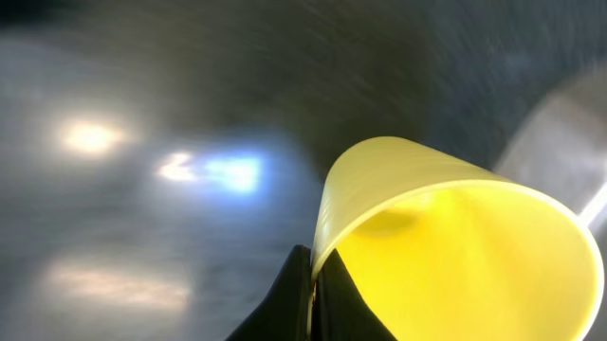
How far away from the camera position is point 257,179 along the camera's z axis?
6.34 inches

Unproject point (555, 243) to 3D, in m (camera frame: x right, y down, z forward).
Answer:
(0.077, 0.022, 0.091)

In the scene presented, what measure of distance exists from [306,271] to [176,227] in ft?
0.34

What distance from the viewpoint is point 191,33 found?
0.428 feet

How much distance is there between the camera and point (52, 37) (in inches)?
4.72

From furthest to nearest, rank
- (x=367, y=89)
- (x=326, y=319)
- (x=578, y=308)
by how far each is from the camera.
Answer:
(x=367, y=89)
(x=578, y=308)
(x=326, y=319)

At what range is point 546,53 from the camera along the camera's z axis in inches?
6.88

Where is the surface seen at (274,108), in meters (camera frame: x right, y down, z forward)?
(-0.011, -0.031, 0.150)

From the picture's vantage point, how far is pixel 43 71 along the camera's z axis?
12.3 centimetres

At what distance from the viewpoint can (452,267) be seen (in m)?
0.13

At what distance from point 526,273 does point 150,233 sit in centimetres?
16.2

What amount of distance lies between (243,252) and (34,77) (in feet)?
0.41

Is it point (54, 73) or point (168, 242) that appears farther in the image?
point (168, 242)

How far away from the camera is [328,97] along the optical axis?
0.15m

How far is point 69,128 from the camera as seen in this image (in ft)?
0.43

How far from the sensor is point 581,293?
0.09 meters

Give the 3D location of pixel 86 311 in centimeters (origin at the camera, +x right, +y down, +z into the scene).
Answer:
(-11.4, 7.6, 16.5)

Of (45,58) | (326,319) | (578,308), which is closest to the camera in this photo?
(326,319)

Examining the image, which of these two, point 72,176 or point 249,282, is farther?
point 249,282

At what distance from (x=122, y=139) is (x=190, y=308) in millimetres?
105

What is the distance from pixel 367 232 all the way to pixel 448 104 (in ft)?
0.28

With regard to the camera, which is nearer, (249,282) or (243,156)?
(243,156)

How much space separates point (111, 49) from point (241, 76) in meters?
0.05
